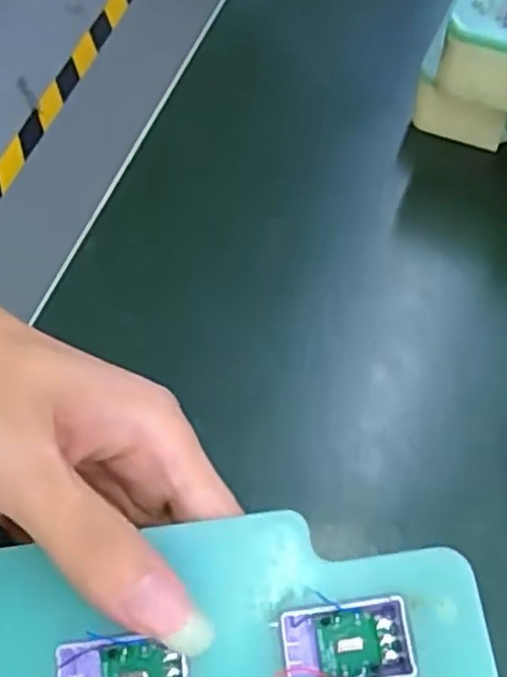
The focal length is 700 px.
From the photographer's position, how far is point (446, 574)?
0.571ft

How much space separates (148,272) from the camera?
29.3cm

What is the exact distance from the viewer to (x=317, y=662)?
17.1cm

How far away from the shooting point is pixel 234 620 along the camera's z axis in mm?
172

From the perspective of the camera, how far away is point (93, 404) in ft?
0.604

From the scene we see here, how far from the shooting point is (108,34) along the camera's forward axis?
1.456 m

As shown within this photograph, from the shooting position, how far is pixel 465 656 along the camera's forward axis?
16.7 cm

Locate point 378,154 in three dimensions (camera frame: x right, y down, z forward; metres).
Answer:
(0.056, -0.081, 0.311)

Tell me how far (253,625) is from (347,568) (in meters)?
0.028

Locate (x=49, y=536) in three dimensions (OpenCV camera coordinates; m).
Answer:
(-0.049, 0.048, 0.170)

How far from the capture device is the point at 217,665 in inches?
6.60

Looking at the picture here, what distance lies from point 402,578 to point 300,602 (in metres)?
0.027

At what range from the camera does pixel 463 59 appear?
25.7cm

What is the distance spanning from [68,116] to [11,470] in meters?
1.350

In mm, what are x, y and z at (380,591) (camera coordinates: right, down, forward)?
(32, 64, 173)
